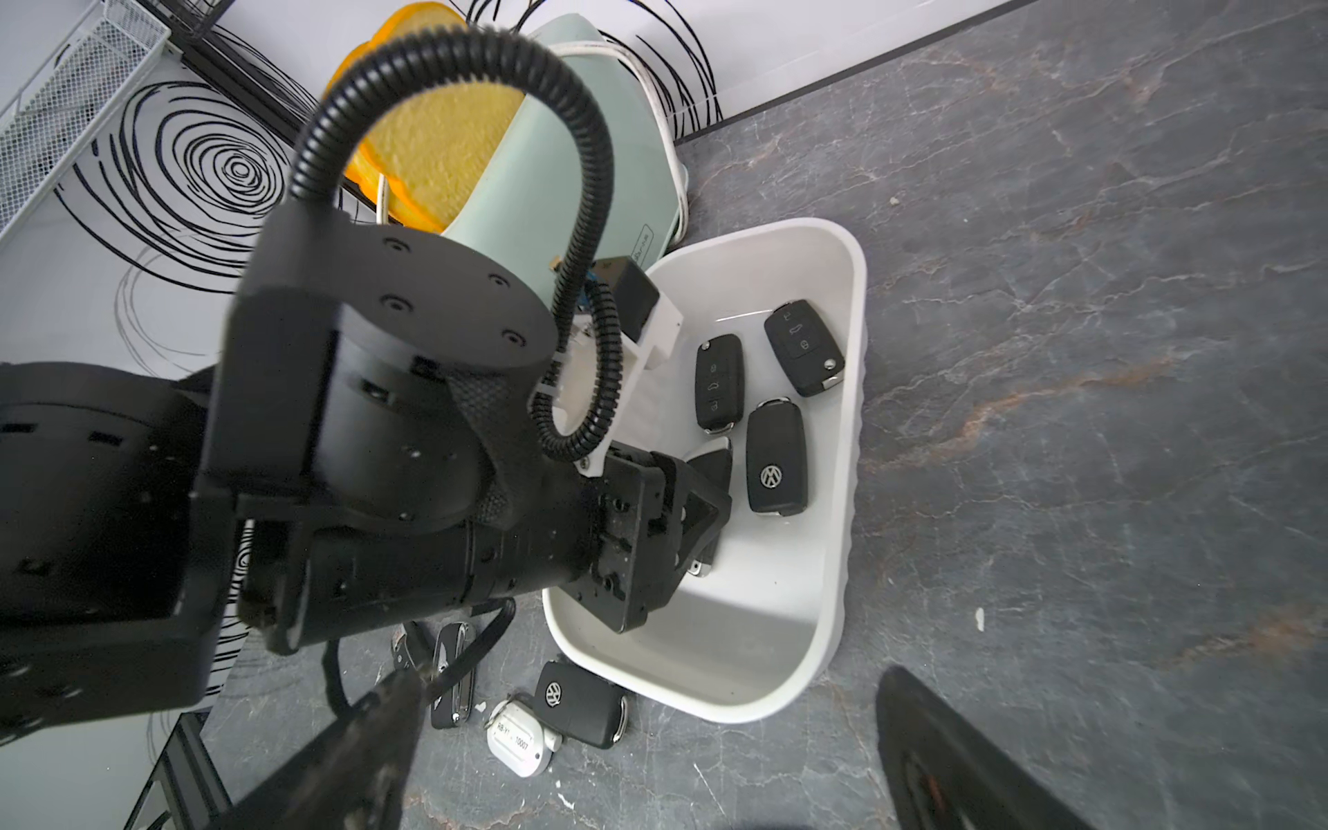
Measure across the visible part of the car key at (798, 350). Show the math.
Actual span ~ 3.4 cm
Endpoints: (779, 362), (829, 333)
Apparent span = sqrt((829 - 779)**2 + (362 - 333)**2) = 58 px
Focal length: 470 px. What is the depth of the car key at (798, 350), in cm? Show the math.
Depth = focal length * actual span / apparent span = 470 * 3.4 / 58 = 27.6 cm
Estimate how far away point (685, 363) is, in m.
0.358
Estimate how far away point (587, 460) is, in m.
0.219
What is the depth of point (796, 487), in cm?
25.5
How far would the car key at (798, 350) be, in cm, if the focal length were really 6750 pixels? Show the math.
Depth = focal length * actual span / apparent span = 6750 * 3.4 / 58 = 395.7 cm
